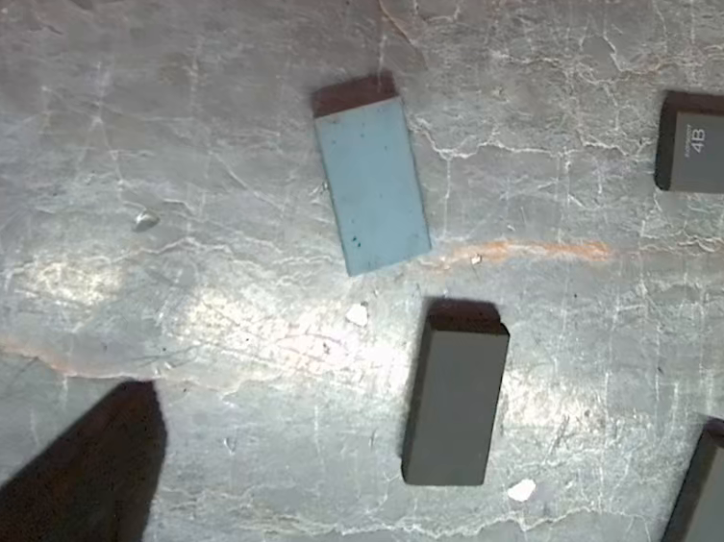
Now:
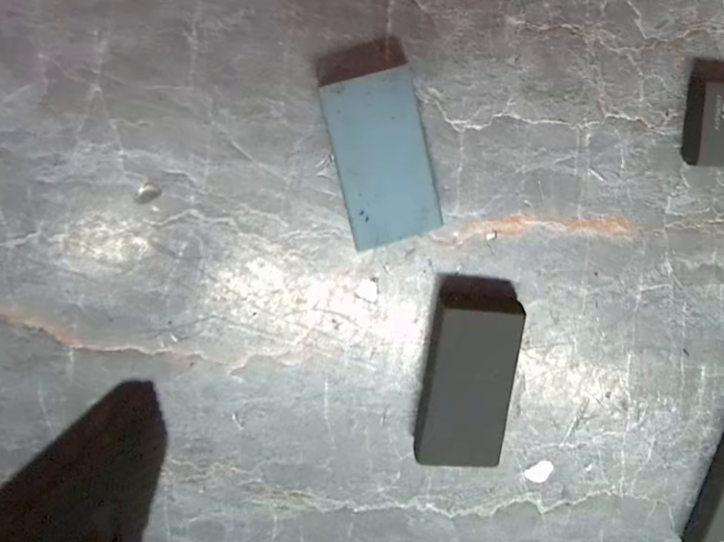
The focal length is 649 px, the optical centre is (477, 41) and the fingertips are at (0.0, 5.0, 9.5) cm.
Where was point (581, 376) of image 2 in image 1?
[561, 395]
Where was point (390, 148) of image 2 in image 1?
[382, 177]
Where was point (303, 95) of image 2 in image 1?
[298, 126]
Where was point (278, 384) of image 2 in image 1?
[269, 409]
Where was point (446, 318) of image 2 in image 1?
[434, 340]
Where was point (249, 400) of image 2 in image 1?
[241, 425]
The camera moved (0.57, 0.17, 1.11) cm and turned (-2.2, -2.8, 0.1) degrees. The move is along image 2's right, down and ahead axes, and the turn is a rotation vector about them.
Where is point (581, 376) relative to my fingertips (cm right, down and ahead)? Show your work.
Same point in image 1: (561, 395)
Lens distortion: small, but non-square pixels can throw off triangulation
Depth by eye ≈ 20.3 cm
Right of the camera ≈ 3.3 cm
Down from the camera ≈ 9.8 cm
Offset = (right, down, depth) − fingertips = (3.3, 9.8, 20.3) − (0.0, 5.0, 9.5) = (3.3, 4.8, 10.8) cm
Between the fingers? no
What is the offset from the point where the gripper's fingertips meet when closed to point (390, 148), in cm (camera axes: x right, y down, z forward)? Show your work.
Same point in image 1: (382, 177)
Lens distortion: small
Corrected for the turn = (382, 177) rotated by (2.2, 2.8, -0.1) degrees = (415, 151)
Disparity in x = 415 − 390 = 25 px
Pixels from centre = 415 − 477 = -62 px
Depth = (focal length × move right − pixels from centre × move ahead) ÷ disparity = (649 × 0.57 − (-62) × 1.11) ÷ 25 = (369.93 − (-68.82)) ÷ 25 = 438.75 ÷ 25 = 17.6 cm
Right of the camera ≈ -2.3 cm
Down from the camera ≈ 2.7 cm
Offset = (right, down, depth) − fingertips = (-2.3, 2.7, 17.6) − (0.0, 5.0, 9.5) = (-2.3, -2.3, 8.1) cm
Between the fingers? no
